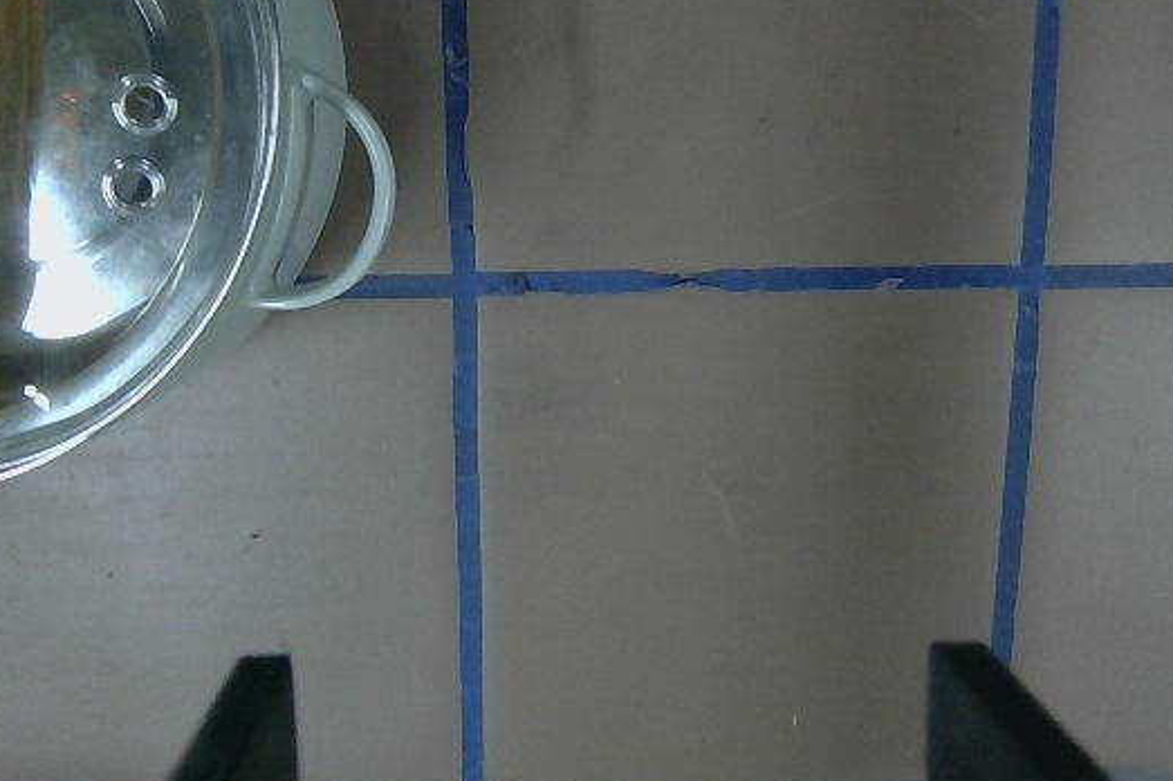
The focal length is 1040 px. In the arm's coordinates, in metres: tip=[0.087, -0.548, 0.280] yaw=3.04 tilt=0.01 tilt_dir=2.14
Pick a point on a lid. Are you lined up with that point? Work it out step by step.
Lid: pixel (41, 182)
Going straight down, the gripper lands at: (555, 357)
Offset right in the picture: about -0.183 m
Offset up in the picture: about 0.077 m
Picture right, in the arm's axes = (cos(yaw), sin(yaw)) = (cos(3.04), sin(3.04)) = (-0.995, 0.101)
Picture up, in the arm's axes = (-sin(yaw), cos(yaw)) = (-0.101, -0.995)
Move = offset right * picture right + offset up * picture up = -0.183 * (-0.995, 0.101) + 0.077 * (-0.101, -0.995) = (0.174, -0.095) m
New position = tip + move = (0.087, -0.548) + (0.174, -0.095) = (0.261, -0.643) m
Length of the move = sqrt(0.174^2 + (-0.095)^2) = 0.198 m
Lined up (within 0.02 m)? 0.198 >= 0.02, so no
